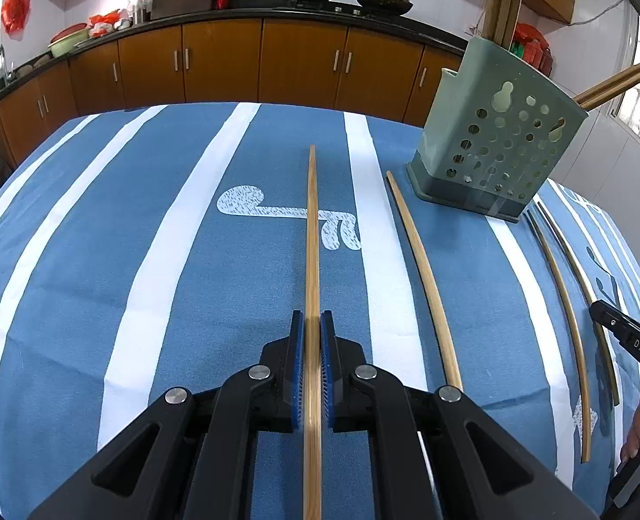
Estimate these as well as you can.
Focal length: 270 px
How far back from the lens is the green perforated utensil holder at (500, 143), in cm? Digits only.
16
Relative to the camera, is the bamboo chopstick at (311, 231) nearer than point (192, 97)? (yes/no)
Yes.
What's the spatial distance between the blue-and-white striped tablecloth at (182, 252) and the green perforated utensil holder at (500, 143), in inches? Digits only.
9
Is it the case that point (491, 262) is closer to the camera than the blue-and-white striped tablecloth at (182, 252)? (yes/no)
No.
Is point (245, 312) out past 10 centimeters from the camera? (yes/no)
Yes.
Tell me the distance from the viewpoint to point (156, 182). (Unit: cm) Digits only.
18
